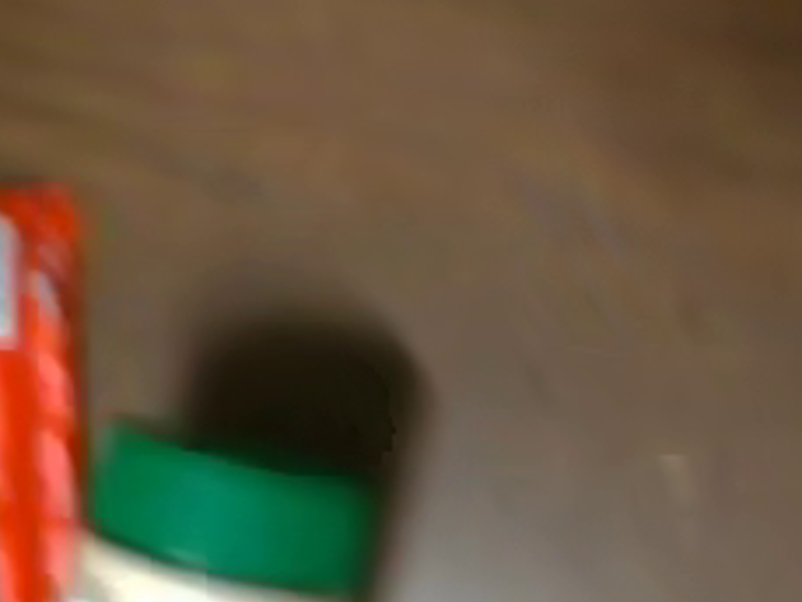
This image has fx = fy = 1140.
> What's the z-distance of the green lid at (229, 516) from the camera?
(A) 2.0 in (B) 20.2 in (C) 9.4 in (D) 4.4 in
(C)
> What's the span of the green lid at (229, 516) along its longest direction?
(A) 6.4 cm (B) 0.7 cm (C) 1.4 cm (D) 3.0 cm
(A)
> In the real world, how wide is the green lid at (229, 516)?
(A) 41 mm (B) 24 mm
(B)
